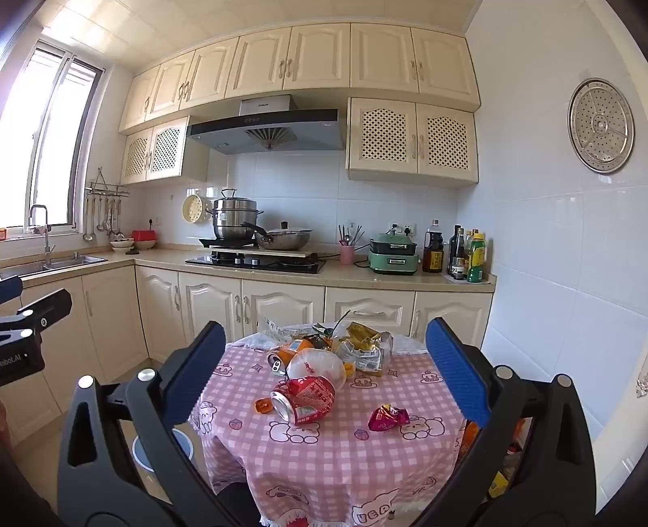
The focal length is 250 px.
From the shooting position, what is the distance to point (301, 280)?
112.3 cm

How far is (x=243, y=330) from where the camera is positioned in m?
1.19

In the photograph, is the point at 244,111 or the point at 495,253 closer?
the point at 495,253

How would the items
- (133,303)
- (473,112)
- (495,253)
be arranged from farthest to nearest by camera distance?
(133,303)
(473,112)
(495,253)

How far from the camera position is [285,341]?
62.4 centimetres

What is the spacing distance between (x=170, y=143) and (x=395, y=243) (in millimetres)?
1666

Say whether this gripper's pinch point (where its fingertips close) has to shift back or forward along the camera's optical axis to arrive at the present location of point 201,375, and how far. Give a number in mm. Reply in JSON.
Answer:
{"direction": "back", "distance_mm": 47}

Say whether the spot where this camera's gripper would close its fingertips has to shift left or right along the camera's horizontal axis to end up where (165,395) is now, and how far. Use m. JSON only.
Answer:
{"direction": "left", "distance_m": 0.054}

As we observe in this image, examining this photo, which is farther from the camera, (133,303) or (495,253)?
(133,303)

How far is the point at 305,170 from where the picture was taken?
5.409 ft

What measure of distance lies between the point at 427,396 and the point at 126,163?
2424mm

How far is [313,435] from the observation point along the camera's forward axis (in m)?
0.31

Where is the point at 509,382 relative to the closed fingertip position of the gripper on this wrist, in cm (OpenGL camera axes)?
(6.1, -0.8, 7.0)

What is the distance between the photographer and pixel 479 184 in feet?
3.90

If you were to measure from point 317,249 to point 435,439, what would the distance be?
1433 mm

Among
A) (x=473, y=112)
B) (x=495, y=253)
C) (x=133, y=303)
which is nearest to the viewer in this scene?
(x=495, y=253)

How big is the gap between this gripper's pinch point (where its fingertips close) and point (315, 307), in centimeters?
102.4

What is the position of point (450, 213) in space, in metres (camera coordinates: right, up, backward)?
(0.835, 0.262, -1.533)

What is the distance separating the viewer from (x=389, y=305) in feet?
3.56

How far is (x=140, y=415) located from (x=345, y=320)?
3.655 feet

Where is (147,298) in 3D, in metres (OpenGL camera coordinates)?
(-1.139, -0.294, -1.279)

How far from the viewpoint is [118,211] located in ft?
5.12

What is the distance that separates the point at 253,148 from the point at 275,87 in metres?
0.51

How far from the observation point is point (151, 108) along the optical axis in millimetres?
1315

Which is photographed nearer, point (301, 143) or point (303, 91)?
point (303, 91)

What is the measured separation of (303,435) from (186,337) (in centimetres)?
125.3

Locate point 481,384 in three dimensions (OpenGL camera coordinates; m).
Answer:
(0.052, -0.045, -0.064)
